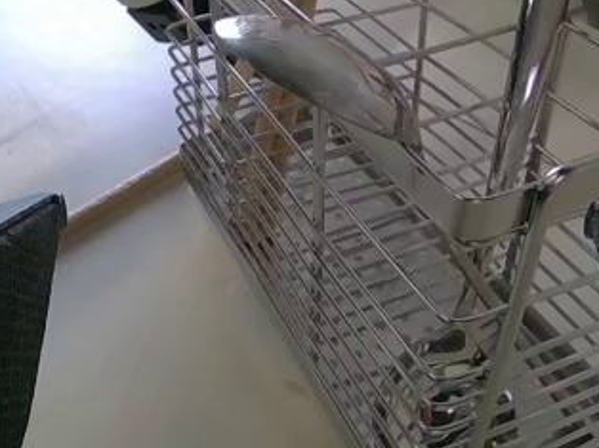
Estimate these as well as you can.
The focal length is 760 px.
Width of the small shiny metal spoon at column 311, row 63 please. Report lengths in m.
0.015 metres
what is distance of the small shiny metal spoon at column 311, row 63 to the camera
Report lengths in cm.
16.5 centimetres
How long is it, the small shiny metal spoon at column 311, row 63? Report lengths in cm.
4.8 centimetres
